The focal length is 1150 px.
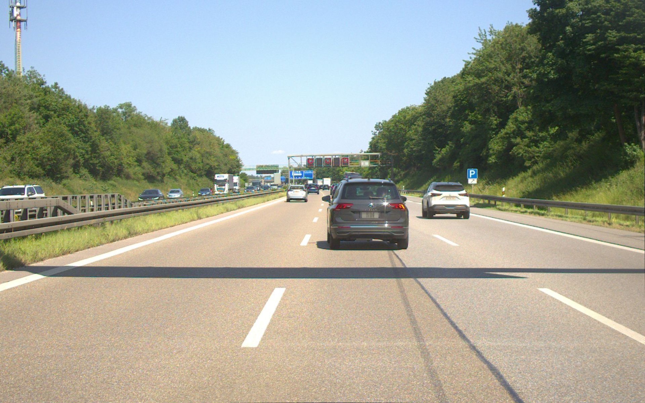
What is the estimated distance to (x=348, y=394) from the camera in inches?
328

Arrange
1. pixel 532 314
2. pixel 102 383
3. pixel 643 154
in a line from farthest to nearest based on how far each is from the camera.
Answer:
1. pixel 643 154
2. pixel 532 314
3. pixel 102 383

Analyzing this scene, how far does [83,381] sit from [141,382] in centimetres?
44

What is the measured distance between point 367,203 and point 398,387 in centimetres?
1578

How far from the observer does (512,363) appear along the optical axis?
32.4ft

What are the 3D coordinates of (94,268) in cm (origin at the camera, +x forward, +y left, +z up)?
(2008, 394, -123)

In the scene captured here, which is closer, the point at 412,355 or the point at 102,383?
the point at 102,383

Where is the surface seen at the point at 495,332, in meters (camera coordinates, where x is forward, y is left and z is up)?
(11.88, -1.81, -1.39)

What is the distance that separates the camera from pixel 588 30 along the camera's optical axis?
68.1 m

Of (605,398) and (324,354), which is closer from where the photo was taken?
(605,398)

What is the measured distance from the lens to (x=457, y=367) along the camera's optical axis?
31.4 ft

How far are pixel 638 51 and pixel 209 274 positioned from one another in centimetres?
4996

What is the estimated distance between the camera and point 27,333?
37.8 feet

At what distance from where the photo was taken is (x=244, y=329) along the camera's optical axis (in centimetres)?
1201

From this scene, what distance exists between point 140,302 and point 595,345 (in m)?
6.08

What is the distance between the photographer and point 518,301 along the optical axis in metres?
14.9

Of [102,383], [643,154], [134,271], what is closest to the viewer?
[102,383]

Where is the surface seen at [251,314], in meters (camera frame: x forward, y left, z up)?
(13.37, 0.80, -1.35)

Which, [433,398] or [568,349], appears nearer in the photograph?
[433,398]

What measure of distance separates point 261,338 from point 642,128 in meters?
65.4

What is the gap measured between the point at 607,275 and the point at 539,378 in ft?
34.1

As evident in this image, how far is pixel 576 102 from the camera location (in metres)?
68.7

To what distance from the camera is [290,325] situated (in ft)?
40.8
